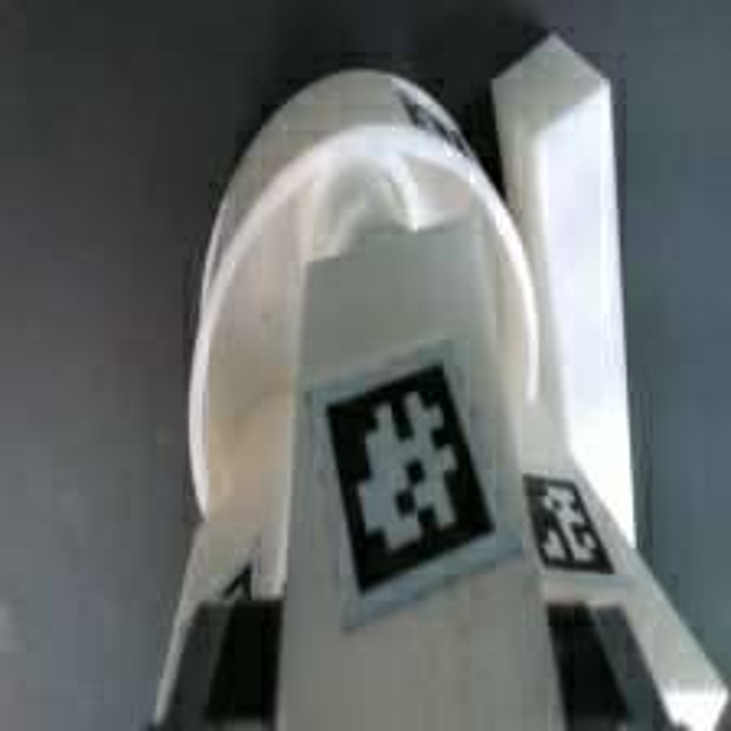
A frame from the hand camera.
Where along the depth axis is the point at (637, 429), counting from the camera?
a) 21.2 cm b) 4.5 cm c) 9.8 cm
a
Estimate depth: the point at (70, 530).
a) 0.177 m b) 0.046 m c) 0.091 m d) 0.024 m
a
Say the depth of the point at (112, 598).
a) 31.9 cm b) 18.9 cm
b
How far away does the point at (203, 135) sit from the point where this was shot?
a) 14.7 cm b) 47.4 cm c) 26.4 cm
a
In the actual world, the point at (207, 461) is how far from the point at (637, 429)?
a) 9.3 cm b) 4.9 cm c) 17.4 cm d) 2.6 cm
c
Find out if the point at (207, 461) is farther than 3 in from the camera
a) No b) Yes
b
